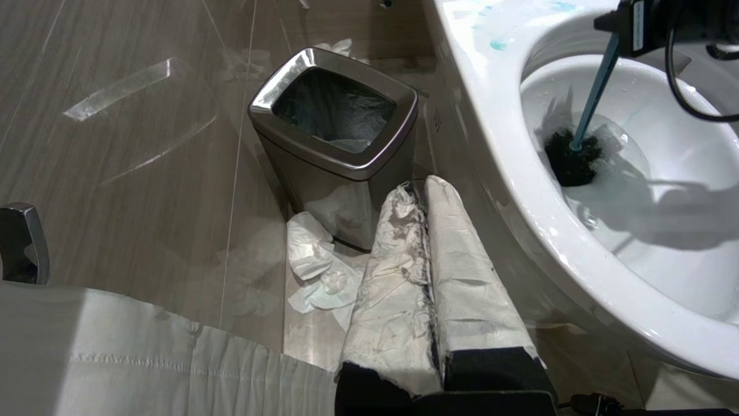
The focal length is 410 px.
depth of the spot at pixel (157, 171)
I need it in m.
0.400 m
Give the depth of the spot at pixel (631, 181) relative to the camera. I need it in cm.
56.9 cm
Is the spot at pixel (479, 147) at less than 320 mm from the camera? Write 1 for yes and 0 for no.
0
